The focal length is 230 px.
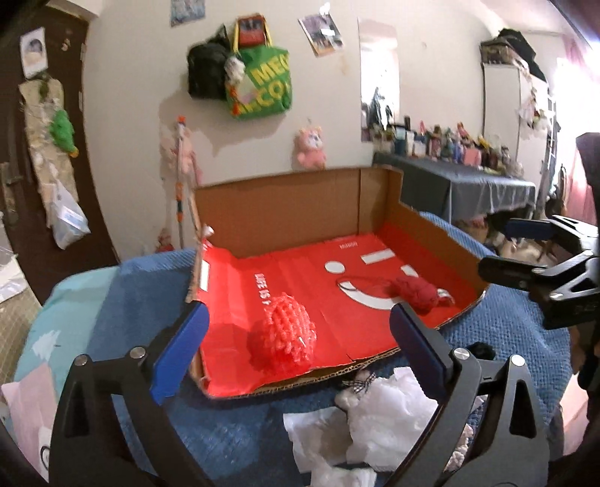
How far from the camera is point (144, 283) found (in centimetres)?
33.3

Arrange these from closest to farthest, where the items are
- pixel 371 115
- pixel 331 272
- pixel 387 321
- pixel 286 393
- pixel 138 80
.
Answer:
pixel 286 393 → pixel 387 321 → pixel 331 272 → pixel 138 80 → pixel 371 115

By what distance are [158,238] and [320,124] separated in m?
1.227

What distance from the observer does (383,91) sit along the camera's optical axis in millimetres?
1181

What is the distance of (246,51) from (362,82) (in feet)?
2.332

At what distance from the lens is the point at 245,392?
165 mm

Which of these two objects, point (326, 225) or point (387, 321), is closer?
point (387, 321)

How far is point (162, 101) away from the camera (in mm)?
945

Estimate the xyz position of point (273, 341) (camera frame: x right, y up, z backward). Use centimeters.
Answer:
(-2.3, -9.6, -20.2)

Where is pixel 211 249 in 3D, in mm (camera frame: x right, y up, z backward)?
(-138, -16, -353)

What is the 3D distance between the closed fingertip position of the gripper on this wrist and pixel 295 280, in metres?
0.214

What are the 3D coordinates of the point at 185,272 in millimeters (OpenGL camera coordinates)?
(-194, -58, -365)

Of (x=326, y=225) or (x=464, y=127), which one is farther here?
(x=464, y=127)

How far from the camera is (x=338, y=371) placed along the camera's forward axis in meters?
0.173

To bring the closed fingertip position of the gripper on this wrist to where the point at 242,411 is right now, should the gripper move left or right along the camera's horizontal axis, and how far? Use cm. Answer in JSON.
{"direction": "left", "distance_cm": 5.2}

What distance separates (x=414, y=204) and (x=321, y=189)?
0.876 meters

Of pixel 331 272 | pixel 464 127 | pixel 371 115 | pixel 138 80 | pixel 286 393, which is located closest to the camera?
pixel 286 393

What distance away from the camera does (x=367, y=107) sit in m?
1.219

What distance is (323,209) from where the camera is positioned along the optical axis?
1.317ft

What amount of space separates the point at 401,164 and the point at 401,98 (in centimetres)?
55.8

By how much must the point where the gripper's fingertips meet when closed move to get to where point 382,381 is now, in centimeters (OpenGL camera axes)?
(5.9, -6.5, -0.1)

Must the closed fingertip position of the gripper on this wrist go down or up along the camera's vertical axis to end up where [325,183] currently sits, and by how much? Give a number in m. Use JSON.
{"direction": "up", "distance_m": 0.128}

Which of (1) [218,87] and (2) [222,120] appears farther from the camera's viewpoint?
(2) [222,120]

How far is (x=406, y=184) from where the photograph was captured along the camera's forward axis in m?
1.100

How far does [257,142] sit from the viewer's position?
47.09 inches

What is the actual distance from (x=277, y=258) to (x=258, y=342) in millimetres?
171

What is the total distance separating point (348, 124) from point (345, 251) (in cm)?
112.7
